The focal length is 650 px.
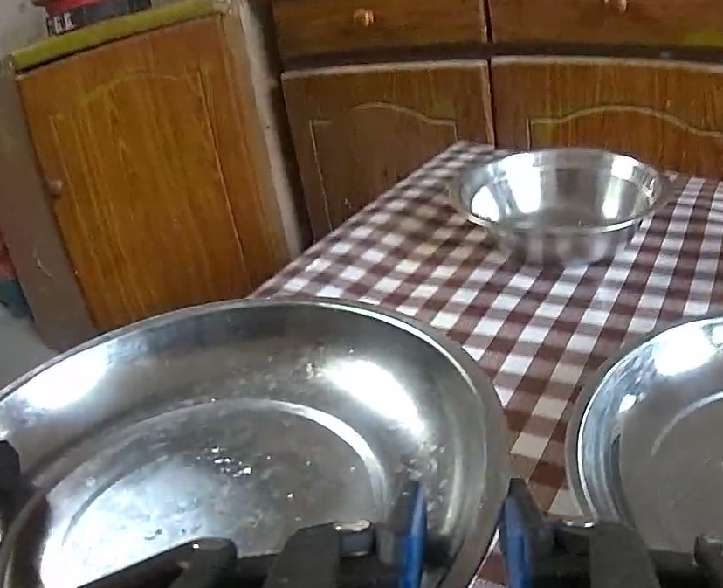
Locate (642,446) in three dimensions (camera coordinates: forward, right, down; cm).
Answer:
(28.4, 13.3, 7.3)

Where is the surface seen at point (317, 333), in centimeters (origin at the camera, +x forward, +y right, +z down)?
(22.5, -1.5, 1.3)

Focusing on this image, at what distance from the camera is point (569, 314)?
1.310 feet

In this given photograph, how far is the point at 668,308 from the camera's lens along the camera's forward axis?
0.38 metres

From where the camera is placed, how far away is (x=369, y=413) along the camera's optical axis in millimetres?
202

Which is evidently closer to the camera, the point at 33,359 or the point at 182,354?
the point at 182,354

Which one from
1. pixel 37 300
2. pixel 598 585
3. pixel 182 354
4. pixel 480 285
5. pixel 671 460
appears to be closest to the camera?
pixel 598 585

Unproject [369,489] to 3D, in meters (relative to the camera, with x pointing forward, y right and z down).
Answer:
(0.183, 0.002, 0.056)

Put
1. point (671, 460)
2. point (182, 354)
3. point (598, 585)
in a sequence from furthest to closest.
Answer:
point (671, 460) > point (182, 354) > point (598, 585)

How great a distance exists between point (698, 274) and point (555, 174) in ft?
0.49

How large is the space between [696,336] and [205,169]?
90.0 centimetres

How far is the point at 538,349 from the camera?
37.4 centimetres

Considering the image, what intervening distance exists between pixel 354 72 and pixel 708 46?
0.50m

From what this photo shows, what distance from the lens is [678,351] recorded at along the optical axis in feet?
1.02

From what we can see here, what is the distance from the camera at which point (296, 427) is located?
209 mm

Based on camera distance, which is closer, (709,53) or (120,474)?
(120,474)

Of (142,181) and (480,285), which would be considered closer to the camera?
(480,285)

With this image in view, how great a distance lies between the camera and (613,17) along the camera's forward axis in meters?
0.68

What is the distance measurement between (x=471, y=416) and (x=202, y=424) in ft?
0.34

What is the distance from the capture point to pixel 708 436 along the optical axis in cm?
28.2

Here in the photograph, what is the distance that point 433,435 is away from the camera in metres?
0.18

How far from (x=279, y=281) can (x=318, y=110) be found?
0.58 metres

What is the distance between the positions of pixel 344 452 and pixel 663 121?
2.196ft
